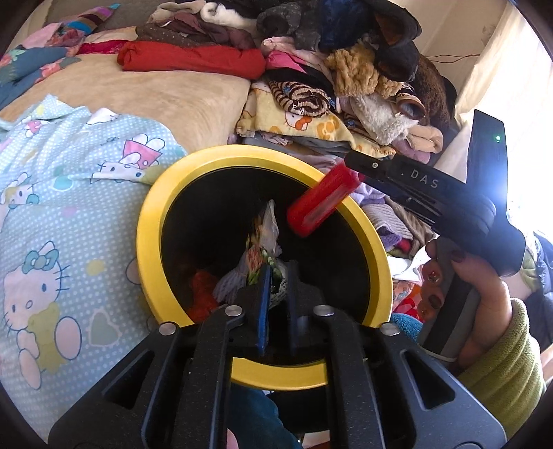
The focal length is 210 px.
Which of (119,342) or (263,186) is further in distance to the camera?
(263,186)

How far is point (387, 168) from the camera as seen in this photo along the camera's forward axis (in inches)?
5.51

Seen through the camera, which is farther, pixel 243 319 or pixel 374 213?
pixel 374 213

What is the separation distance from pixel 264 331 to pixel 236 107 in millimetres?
661

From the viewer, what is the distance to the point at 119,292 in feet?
0.447

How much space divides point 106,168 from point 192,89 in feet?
1.147

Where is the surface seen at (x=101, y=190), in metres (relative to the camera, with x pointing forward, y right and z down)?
(0.168, -0.186, -0.032)

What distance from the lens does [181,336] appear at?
66 mm

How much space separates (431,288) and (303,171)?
0.721 feet

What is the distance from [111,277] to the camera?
13.7cm

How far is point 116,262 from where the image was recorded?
0.146 metres

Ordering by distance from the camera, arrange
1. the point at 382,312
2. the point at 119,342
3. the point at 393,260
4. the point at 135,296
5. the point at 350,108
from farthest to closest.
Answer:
the point at 350,108, the point at 393,260, the point at 382,312, the point at 135,296, the point at 119,342

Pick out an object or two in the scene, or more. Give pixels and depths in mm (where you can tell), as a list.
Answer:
- yellow-rimmed bin (149,221): 144 mm
- bed (145,93): 348 mm
- crumpled snack wrapper (264,231): 137 mm
- green sleeve (504,359)
- red tube (321,202): 218 mm

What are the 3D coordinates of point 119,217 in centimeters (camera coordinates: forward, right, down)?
(16.6, -15.2, -0.3)

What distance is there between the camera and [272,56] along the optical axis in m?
0.614

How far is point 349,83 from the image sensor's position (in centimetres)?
57.9

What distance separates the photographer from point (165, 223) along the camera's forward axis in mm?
168

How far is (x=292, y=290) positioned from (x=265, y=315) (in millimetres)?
20
